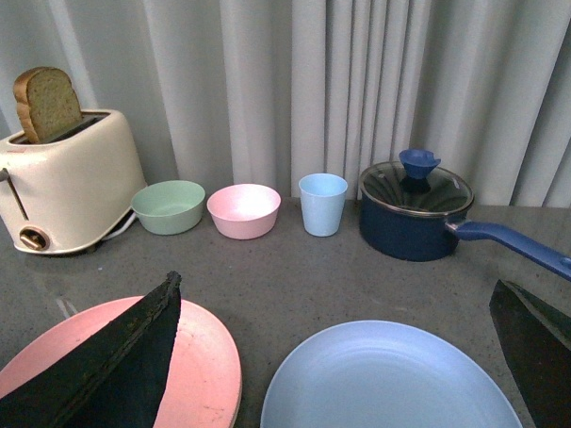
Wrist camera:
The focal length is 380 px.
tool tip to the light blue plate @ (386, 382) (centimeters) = 32.3
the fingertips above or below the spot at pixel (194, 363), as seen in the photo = above
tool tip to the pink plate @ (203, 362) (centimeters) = 32.7
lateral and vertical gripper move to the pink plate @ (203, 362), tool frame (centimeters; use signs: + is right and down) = -10.8, 25.7
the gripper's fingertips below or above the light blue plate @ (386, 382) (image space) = above
